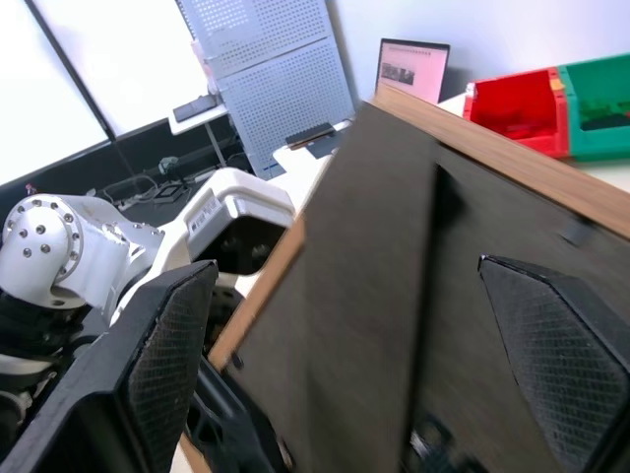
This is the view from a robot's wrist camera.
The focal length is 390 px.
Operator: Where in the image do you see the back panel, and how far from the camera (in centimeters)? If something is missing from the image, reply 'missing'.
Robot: 394,296, 13 cm
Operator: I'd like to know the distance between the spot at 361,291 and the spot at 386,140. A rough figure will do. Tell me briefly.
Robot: Somewhere around 5 cm.
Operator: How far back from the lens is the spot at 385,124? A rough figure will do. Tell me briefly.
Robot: About 14 cm from the camera.
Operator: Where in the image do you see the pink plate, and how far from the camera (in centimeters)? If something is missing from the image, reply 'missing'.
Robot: missing
